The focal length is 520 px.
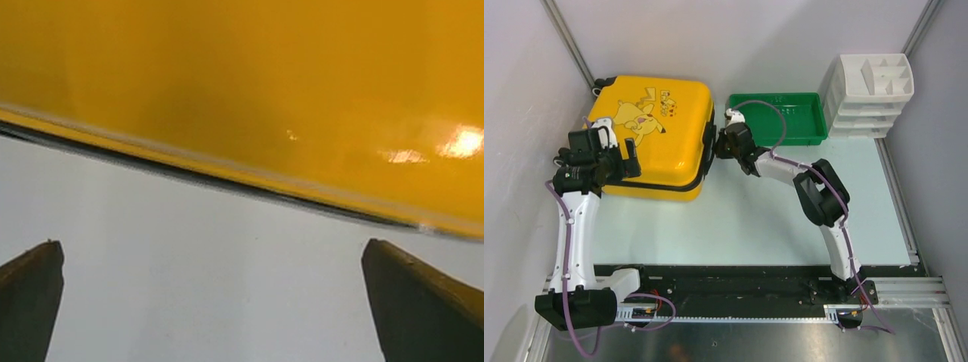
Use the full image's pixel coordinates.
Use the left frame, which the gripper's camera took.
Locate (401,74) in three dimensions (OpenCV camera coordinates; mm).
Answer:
(50, -33, 164)

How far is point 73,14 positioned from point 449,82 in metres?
0.119

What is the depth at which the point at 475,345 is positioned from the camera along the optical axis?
0.286 feet

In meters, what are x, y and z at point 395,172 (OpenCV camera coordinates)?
(0.049, -0.003, 0.166)

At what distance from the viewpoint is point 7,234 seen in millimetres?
384

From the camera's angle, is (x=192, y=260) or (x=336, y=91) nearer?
(x=336, y=91)

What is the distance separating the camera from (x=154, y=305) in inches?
15.52

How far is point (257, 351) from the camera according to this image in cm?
40.2

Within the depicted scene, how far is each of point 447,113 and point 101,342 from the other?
32.0cm

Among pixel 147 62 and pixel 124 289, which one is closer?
pixel 147 62

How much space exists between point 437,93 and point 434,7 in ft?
0.088

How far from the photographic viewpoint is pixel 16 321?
11.3cm

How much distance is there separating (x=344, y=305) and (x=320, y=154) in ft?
0.896

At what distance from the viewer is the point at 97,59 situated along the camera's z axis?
155 millimetres

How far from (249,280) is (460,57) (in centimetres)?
27.0

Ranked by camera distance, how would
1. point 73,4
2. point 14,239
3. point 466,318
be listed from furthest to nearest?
point 14,239 > point 73,4 > point 466,318

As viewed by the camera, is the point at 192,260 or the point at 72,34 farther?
the point at 192,260

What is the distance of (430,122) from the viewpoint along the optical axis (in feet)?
0.542

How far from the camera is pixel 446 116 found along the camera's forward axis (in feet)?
0.543

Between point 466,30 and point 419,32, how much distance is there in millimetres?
15

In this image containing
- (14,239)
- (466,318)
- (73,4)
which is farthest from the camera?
(14,239)

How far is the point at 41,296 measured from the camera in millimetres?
129

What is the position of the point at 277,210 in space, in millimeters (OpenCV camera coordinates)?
(27, 23, 399)
